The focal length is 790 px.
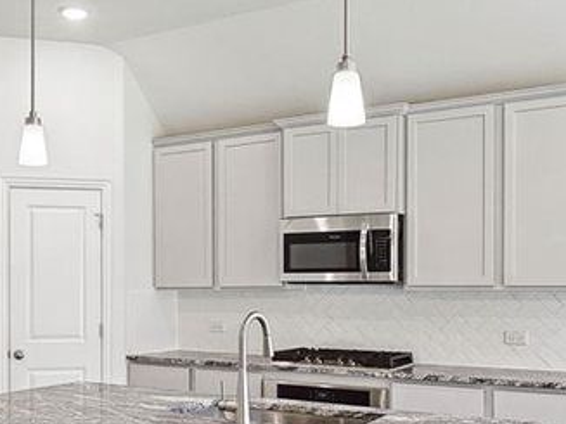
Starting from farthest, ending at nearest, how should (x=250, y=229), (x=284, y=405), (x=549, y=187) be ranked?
(x=250, y=229)
(x=549, y=187)
(x=284, y=405)

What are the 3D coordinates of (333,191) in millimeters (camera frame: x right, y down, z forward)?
(282, -110, 4883)

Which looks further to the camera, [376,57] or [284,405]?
[376,57]

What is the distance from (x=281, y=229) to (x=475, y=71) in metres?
1.43

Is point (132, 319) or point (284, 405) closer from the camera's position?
point (284, 405)

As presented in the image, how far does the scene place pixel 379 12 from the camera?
4.53 m

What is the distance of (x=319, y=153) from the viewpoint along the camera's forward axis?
16.2 feet

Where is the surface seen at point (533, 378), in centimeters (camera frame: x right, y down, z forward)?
(127, 87, 420)

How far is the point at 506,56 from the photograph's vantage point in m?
4.60

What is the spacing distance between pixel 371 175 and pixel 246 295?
4.19 feet

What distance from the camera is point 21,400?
2.92 m

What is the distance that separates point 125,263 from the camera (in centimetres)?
523

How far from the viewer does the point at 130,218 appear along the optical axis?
5330mm

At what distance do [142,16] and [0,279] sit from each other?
1.81 m

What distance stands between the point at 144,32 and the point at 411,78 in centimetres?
164

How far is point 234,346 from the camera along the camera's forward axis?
18.1 ft

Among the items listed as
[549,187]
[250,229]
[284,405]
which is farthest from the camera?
[250,229]

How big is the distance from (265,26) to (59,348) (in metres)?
2.35

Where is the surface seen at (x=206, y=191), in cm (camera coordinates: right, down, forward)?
(-53, -13, 535)

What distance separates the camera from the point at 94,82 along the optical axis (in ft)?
17.1

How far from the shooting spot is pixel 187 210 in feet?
17.7

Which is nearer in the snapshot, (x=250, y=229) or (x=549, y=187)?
(x=549, y=187)

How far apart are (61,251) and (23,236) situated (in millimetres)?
264
